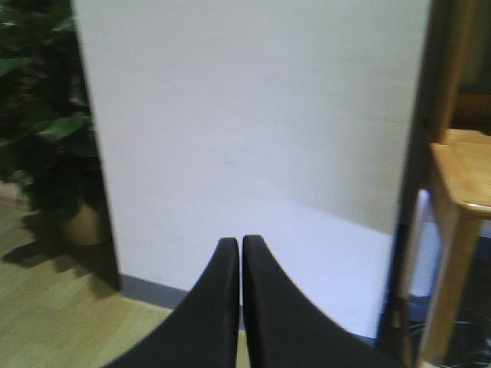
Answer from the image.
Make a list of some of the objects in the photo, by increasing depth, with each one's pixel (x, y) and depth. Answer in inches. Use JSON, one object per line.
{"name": "wooden table", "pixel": [459, 179], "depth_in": 28.3}
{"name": "white partition panel", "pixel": [286, 122], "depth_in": 38.6}
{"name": "green potted plant", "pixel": [48, 148], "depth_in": 56.4}

